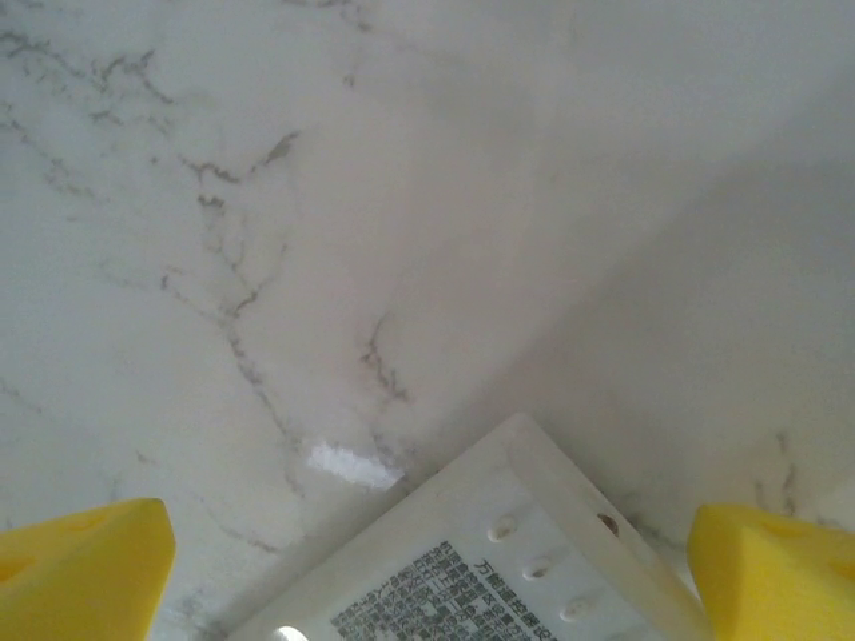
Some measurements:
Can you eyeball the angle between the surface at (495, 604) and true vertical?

87°

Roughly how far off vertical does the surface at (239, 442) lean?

90°

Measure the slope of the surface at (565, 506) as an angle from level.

75°

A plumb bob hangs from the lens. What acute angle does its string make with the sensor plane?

67°

